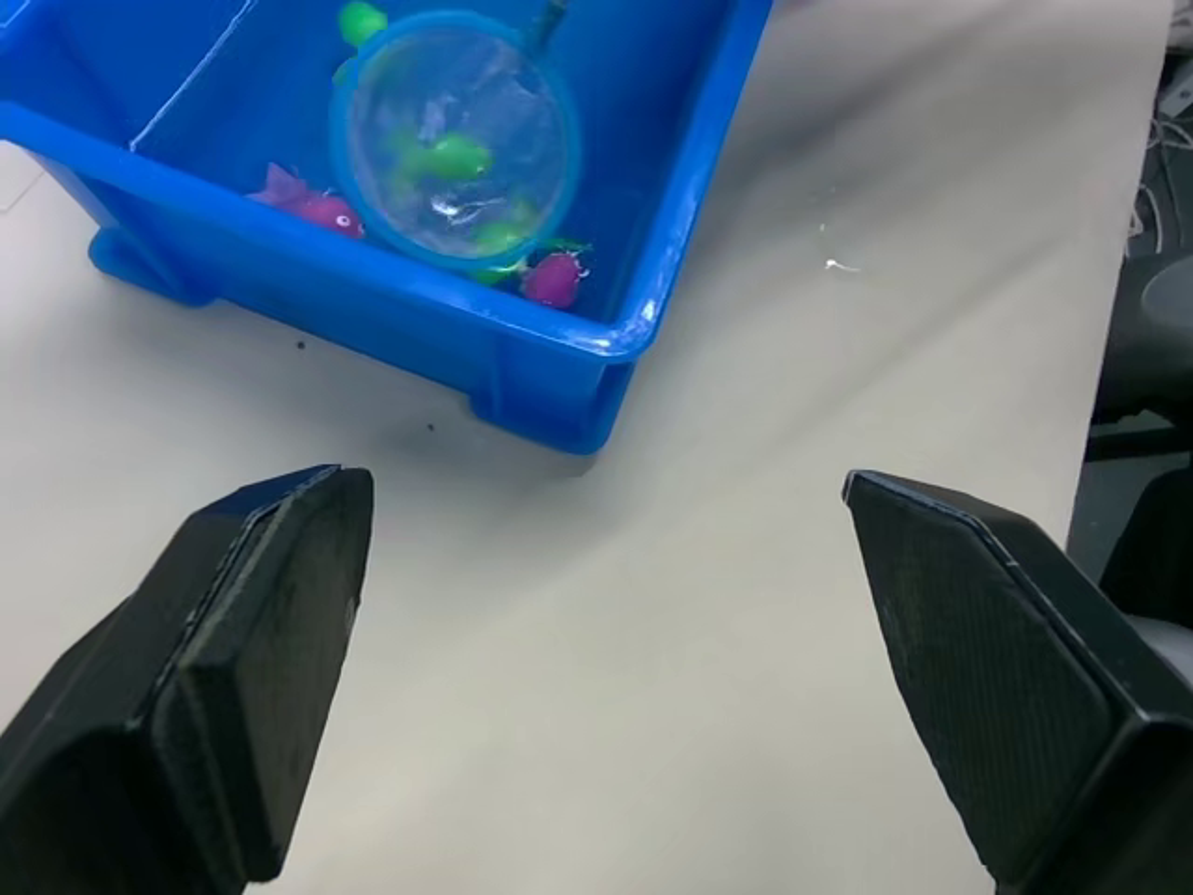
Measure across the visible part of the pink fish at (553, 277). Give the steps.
Physical size ≈ 1.5 cm
Edge pixels: (533, 269), (576, 287)
Apparent size = √((576 − 533)² + (287 − 269)²) = 47 px
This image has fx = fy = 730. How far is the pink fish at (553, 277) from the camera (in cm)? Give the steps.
Distance = focal length × physical size / apparent size = 730 × 1.5 / 47 = 23.3 cm
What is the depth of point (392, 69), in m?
0.18
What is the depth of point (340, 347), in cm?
23.3
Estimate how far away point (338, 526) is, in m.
0.08
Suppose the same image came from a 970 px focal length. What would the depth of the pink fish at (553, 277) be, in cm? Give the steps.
Distance = focal length × physical size / apparent size = 970 × 1.5 / 47 = 31.0 cm
